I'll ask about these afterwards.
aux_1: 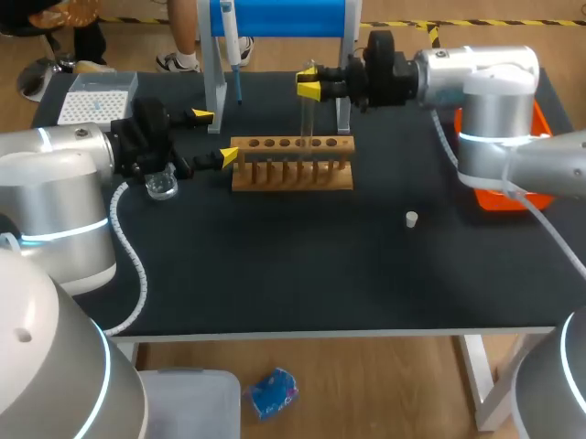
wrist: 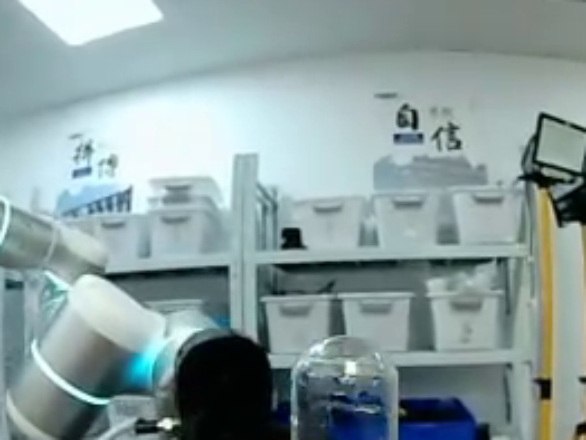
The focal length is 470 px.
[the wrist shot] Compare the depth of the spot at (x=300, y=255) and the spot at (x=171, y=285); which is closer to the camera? The spot at (x=300, y=255).
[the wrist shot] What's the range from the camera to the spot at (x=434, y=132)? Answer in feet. Approx. 8.0ft.
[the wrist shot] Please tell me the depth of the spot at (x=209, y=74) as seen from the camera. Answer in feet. Approx. 9.1ft.
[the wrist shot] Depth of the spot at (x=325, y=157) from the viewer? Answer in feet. Approx. 8.2ft.
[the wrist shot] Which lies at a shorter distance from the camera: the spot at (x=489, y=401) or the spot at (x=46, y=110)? The spot at (x=489, y=401).
